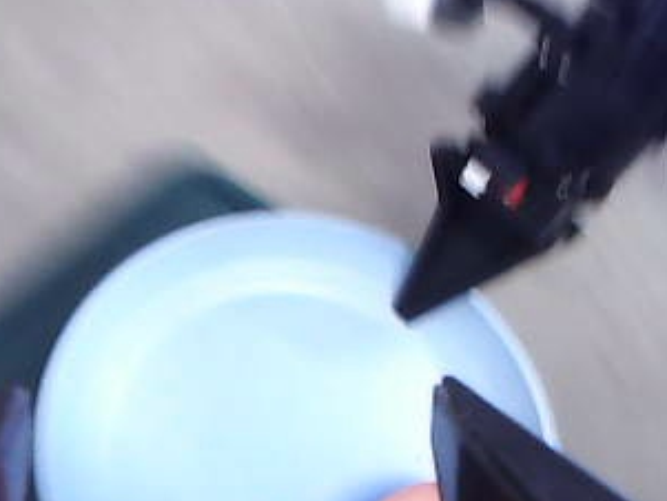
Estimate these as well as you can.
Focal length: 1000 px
| the surface at (238, 167) z-depth | 0.584 m |
| the surface at (546, 271) distance from the surface at (9, 56) | 0.355 m |
| lens-to-surface at (380, 200) distance | 0.579 m |
| depth difference (the surface at (9, 56) farther than the surface at (258, 479)) | 0.217 m |
| camera range to the surface at (546, 271) | 0.559 m |
| the surface at (340, 167) depth value | 0.593 m |
| measured depth of the surface at (428, 171) | 0.597 m |
